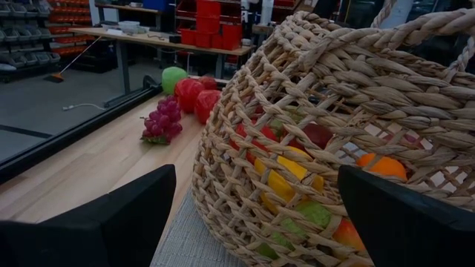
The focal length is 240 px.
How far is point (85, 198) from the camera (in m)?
0.305
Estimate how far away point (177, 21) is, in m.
4.344
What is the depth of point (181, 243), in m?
0.257
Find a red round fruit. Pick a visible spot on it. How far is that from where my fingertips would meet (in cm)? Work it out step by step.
Where the fingertips would meet: pixel (261, 177), depth ≈ 11.0 cm
Red round fruit: pixel (208, 96), depth ≈ 53.3 cm
Forward = object depth − fingertip depth = 53.3 − 11.0 = 42.3 cm
Right of the fingertips ≈ -7.8 cm
Down from the fingertips ≈ -10.5 cm
Straight-line distance = √(forward² + right² + down²) = √(42.3² + (-7.8)² + (-10.5)²) = 44.3 cm
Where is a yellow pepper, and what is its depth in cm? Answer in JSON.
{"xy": [277, 184], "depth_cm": 18.3}
